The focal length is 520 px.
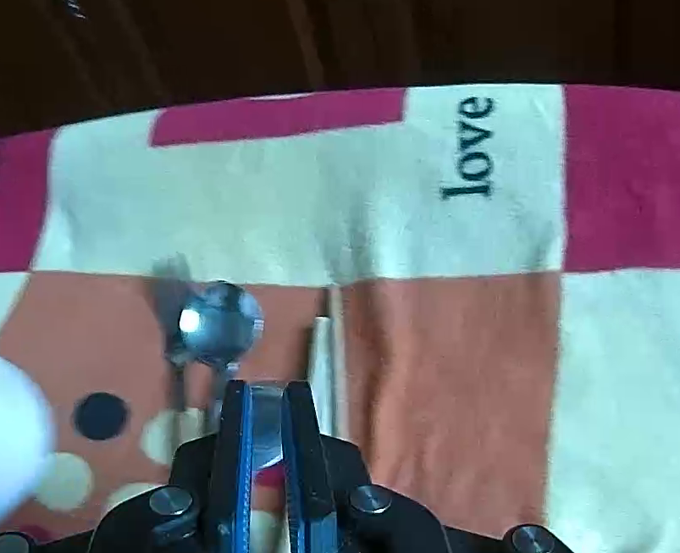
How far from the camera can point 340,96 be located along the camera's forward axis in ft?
0.920

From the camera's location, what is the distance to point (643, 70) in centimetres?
57.0

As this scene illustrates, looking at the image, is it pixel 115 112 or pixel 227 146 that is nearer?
pixel 227 146

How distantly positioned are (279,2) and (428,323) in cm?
54.4

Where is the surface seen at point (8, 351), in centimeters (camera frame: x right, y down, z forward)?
(-21.3, 5.1, 28.8)

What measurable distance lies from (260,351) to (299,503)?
17.7cm

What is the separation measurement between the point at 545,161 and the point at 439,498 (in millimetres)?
163

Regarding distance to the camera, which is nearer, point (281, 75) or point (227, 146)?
point (227, 146)

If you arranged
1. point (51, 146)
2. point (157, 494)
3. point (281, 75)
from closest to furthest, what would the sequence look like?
point (157, 494), point (51, 146), point (281, 75)

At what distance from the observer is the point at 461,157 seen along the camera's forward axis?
254mm

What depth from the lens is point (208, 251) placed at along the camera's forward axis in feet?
0.953

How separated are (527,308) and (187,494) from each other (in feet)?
0.621

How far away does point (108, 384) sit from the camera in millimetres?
259

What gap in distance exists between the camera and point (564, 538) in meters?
0.171

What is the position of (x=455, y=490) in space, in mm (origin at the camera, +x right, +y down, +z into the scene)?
(48, 85, 195)

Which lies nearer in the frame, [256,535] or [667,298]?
[256,535]

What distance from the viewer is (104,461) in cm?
23.0

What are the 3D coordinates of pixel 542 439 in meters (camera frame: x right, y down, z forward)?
(0.086, 0.067, 0.199)

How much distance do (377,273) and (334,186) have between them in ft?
0.173

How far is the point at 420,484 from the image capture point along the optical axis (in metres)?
0.199

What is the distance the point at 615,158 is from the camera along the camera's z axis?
0.760 feet

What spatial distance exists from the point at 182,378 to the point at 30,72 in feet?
2.635

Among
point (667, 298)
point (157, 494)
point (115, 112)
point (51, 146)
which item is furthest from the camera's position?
point (115, 112)
